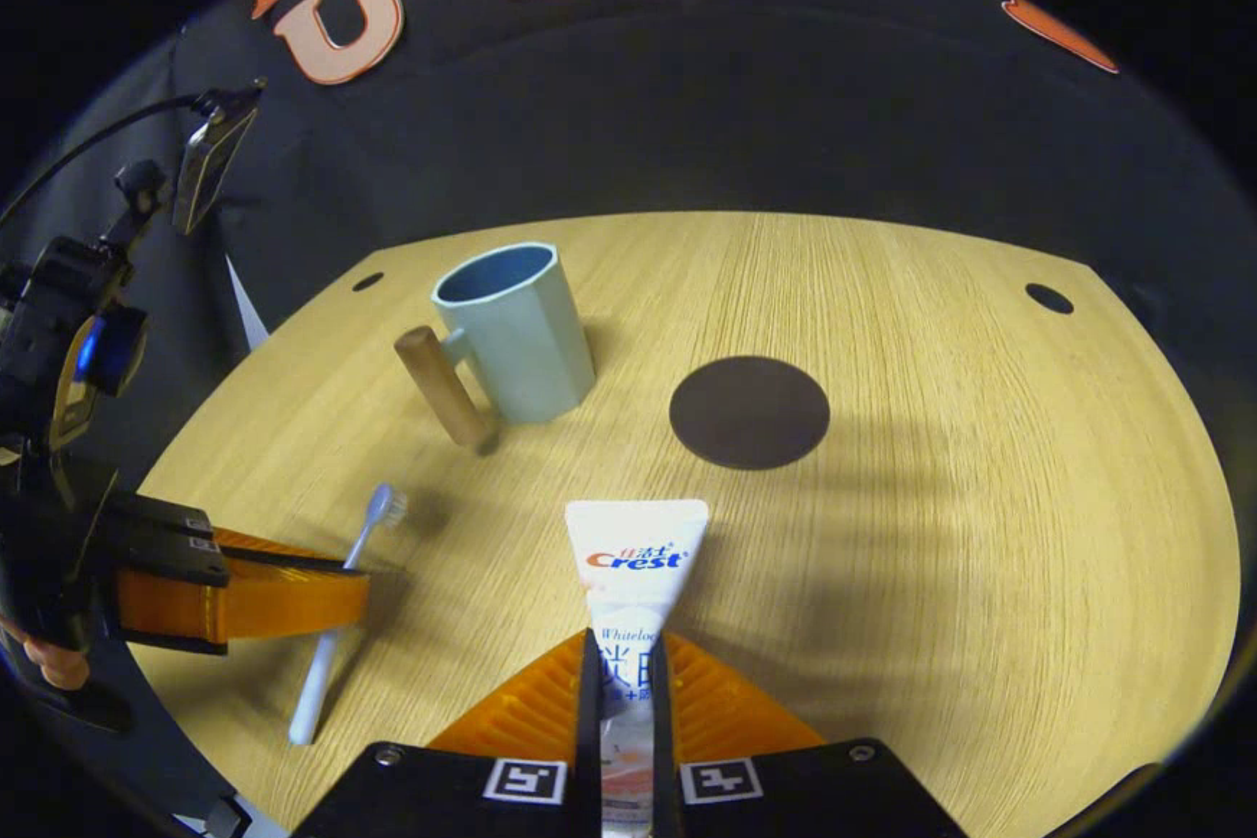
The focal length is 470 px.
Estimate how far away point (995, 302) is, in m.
0.307
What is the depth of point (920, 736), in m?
0.123
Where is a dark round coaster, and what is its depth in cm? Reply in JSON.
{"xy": [751, 413], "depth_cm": 26.5}
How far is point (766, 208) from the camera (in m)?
0.496
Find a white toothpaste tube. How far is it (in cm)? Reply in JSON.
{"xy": [643, 579], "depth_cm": 14.2}
